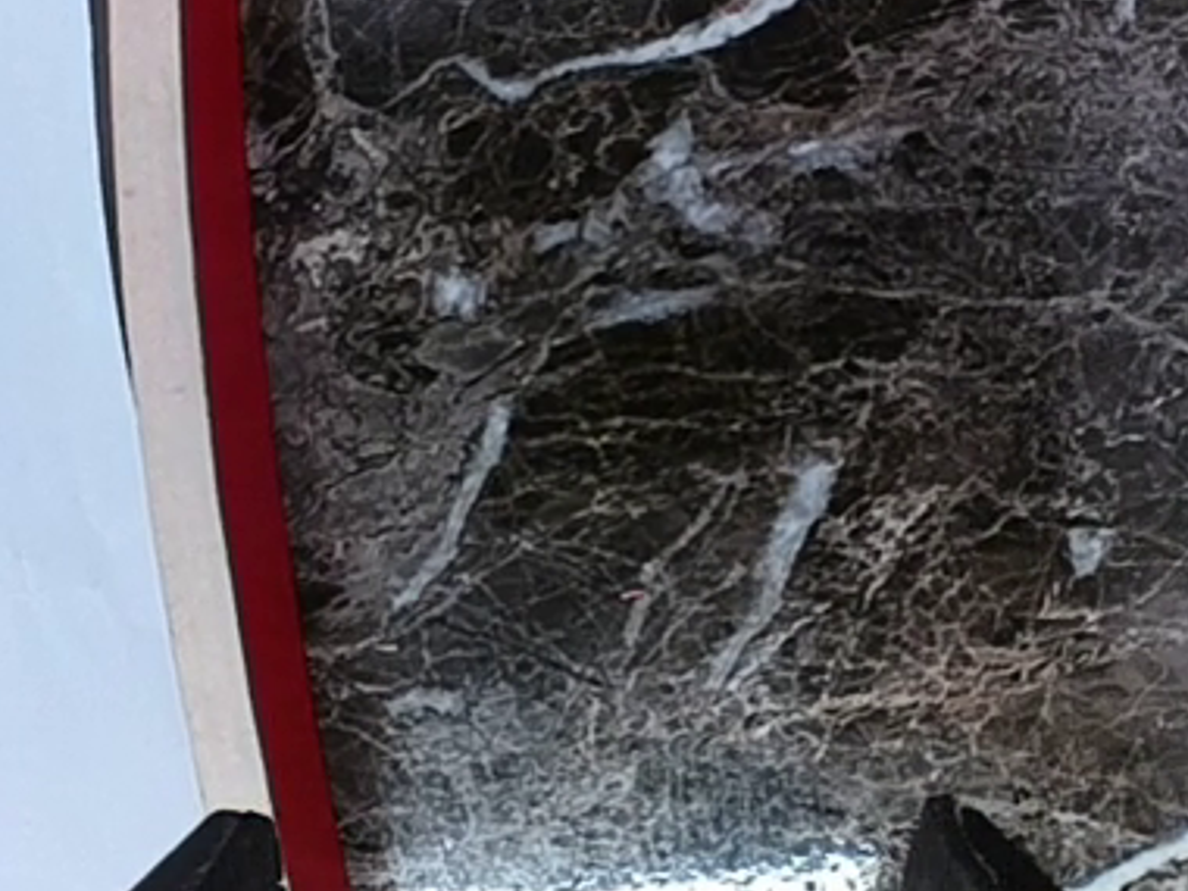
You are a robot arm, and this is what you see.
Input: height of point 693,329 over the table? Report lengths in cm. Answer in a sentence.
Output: Relative to the table, the height of point 693,329 is 0.0 cm.
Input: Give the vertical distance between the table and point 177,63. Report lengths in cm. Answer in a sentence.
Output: Measured up from the table, point 177,63 is at 2.0 cm.
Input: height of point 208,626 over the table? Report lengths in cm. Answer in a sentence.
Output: Measured up from the table, point 208,626 is at 2.0 cm.
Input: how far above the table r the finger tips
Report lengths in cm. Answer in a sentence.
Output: The fingertips are 7.8 cm off the table.
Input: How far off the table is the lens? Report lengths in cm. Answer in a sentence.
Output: The camera is 16.9 cm above the table.
